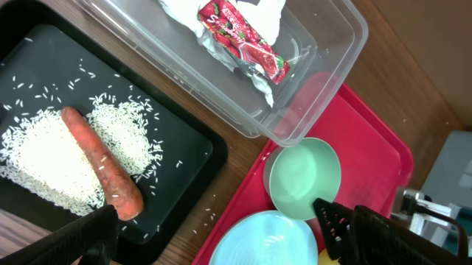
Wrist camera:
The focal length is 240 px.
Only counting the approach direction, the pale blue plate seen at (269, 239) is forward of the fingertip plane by 19 cm.
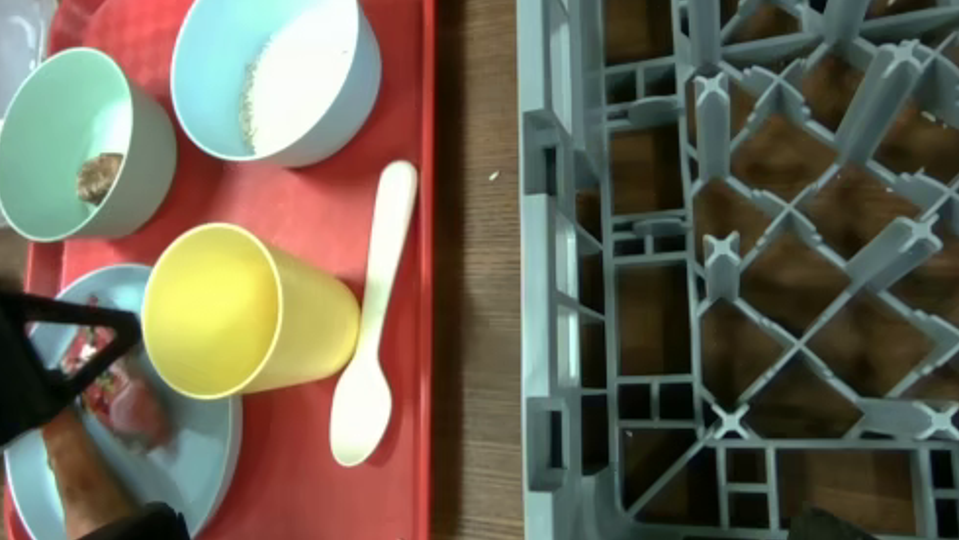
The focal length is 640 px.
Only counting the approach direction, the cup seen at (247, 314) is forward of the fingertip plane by 22 cm.
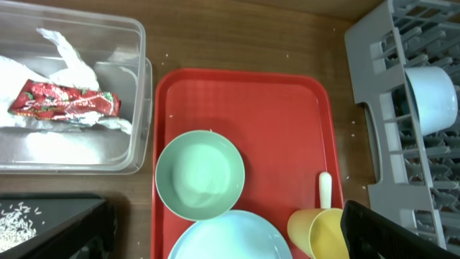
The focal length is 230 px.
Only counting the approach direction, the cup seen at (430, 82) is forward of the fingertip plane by 26 cm.
